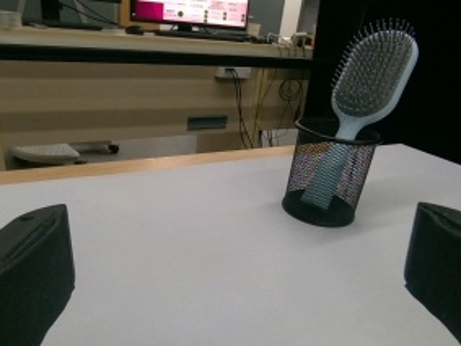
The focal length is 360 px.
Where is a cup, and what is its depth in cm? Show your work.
Position in the image: (331, 160)
Edges: (312, 222), (336, 137)
Span in pixels = sqrt((336 - 312)**2 + (222 - 137)**2) = 88 px
True span ~ 9.4 cm
Depth = focal length * true span / span in pixels = 360 * 9.4 / 88 = 38.5 cm
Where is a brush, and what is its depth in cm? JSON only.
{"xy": [381, 54], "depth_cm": 37.3}
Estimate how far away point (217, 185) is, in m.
0.46
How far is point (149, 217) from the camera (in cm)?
36.7
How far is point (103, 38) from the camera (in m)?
1.32
